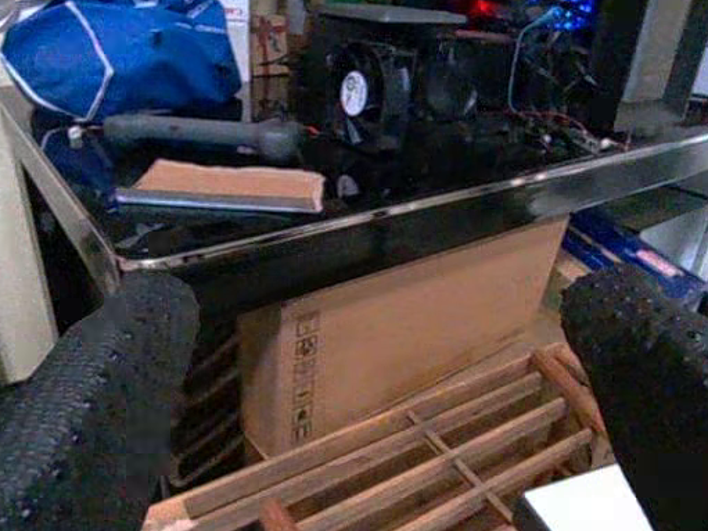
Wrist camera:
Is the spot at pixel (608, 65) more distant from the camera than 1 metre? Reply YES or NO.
NO
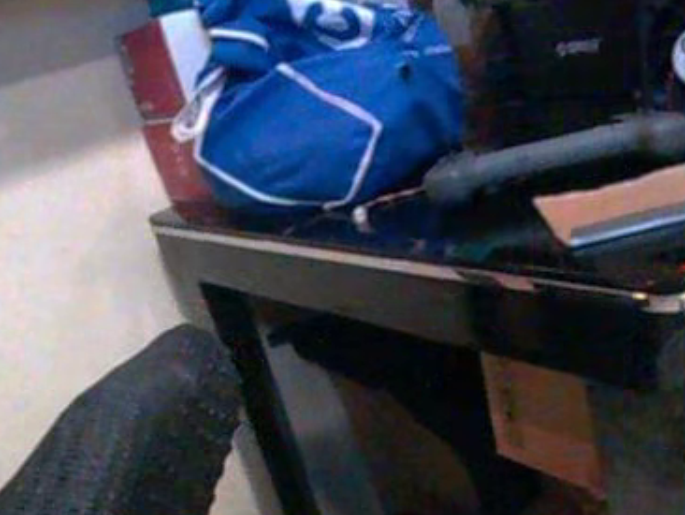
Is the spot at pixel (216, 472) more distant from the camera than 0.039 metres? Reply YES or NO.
YES
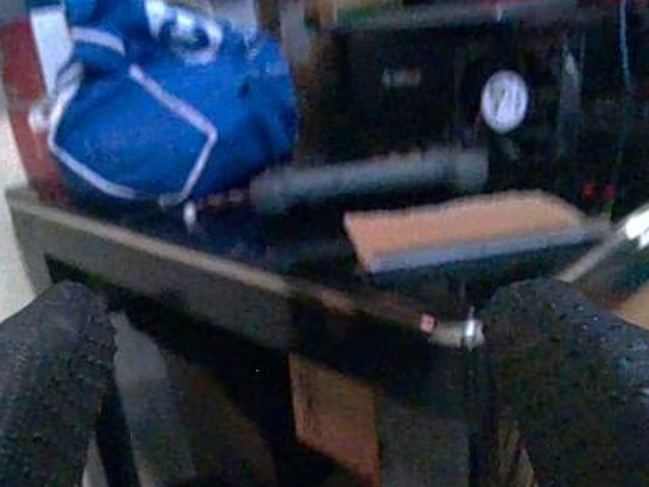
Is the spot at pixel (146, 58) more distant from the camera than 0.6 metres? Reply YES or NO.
YES
